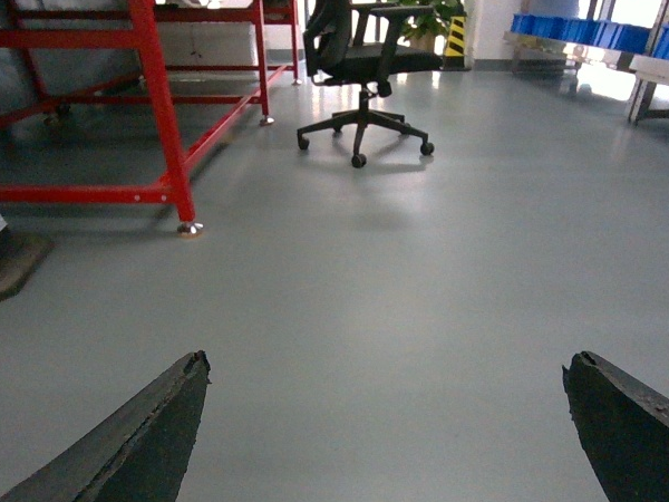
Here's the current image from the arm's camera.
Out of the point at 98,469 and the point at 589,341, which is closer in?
point at 98,469
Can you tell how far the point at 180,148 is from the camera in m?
1.3
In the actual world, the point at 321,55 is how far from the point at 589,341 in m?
1.5
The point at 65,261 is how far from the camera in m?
1.3
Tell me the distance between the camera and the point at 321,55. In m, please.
1.9
